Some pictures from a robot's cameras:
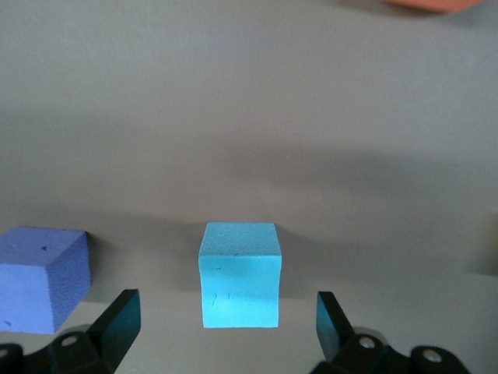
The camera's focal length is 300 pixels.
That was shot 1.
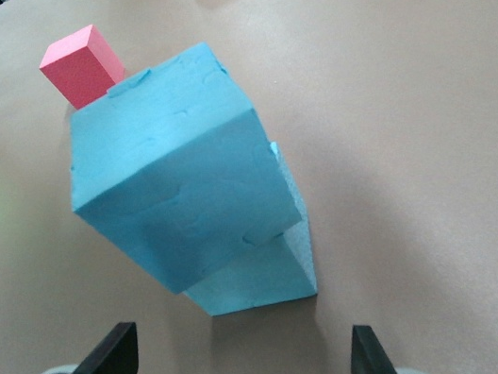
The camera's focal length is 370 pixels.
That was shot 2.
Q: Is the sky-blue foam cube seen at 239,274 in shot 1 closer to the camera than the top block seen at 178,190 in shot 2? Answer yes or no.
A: no
